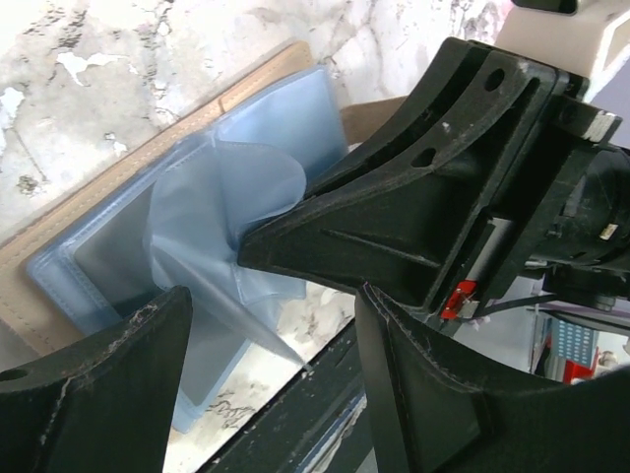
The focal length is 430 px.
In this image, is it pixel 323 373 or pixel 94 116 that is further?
pixel 323 373

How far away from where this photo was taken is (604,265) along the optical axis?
7.62 inches

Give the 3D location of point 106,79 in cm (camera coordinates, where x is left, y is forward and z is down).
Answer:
(6.6, 13.2, -5.0)

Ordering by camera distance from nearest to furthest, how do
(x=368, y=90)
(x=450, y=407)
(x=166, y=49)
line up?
(x=450, y=407) < (x=166, y=49) < (x=368, y=90)

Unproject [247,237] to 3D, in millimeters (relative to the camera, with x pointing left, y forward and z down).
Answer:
(26, 163, 1)

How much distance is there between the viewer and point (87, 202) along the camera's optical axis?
13.3cm

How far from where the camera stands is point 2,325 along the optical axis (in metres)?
0.119

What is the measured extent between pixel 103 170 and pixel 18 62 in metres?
0.037

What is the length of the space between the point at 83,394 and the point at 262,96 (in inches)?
5.43

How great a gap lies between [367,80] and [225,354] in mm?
170

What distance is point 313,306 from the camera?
0.802ft

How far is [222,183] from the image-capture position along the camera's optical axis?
16.2 centimetres

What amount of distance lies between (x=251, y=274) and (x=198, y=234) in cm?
3.3

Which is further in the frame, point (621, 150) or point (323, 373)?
point (323, 373)

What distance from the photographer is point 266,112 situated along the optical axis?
6.97 inches

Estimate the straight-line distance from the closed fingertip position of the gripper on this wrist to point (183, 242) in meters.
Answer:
0.039

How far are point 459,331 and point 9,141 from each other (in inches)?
17.79

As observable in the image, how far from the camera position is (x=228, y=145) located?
16.3 cm

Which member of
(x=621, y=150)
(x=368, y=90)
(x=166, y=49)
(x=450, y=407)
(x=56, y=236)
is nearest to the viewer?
(x=450, y=407)

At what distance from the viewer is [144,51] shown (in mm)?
140

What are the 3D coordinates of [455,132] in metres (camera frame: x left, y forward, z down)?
(-0.046, 0.144, -0.034)

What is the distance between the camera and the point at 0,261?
0.116 meters

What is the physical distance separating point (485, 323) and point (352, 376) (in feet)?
1.048

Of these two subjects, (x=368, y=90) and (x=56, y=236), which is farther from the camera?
(x=368, y=90)

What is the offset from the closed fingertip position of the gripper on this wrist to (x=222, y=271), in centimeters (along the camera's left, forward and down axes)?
(2.3, 2.0, -0.7)

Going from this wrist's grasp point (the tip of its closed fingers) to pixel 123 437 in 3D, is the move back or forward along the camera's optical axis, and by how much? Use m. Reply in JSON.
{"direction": "back", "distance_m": 0.064}

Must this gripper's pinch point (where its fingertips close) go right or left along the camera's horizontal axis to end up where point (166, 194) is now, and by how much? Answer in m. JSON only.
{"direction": "left", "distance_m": 0.037}
